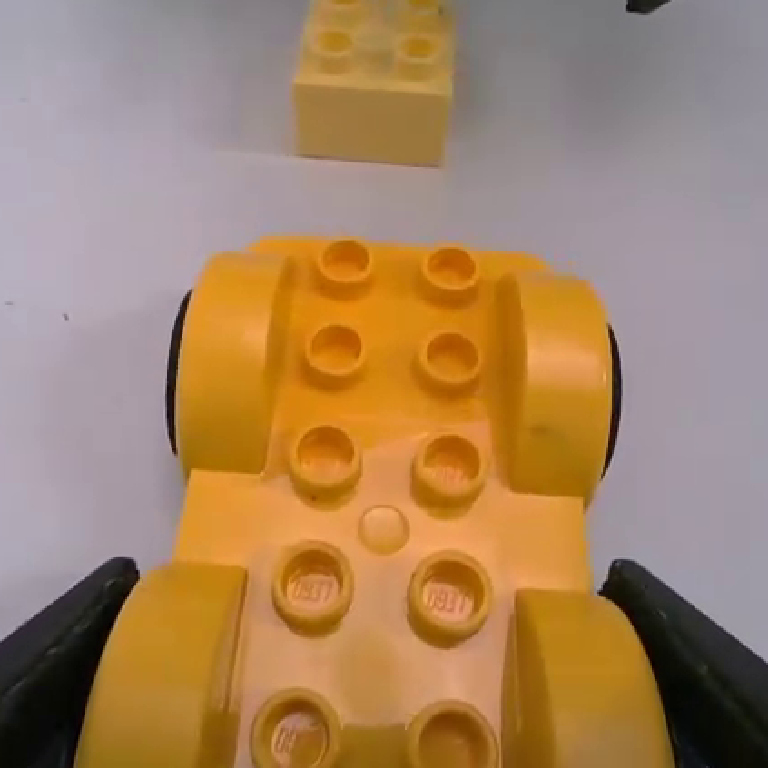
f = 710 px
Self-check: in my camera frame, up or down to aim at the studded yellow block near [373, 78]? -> up
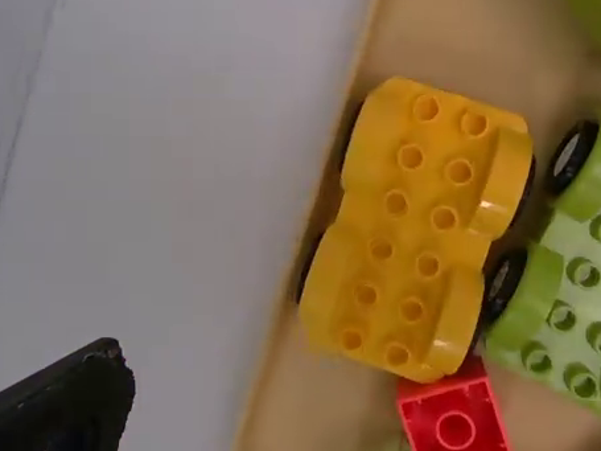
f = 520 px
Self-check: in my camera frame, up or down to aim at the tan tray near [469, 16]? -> up
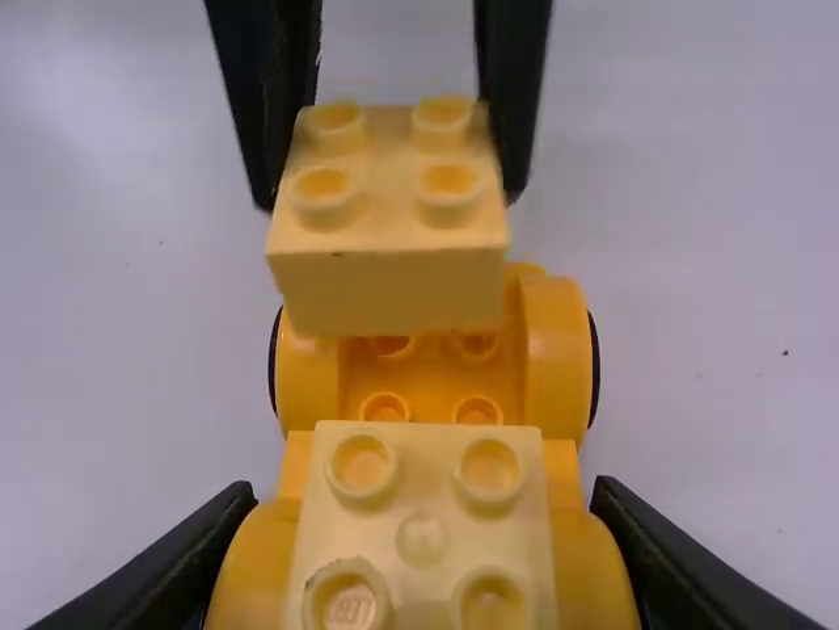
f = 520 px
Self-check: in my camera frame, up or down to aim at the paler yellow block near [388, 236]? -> up
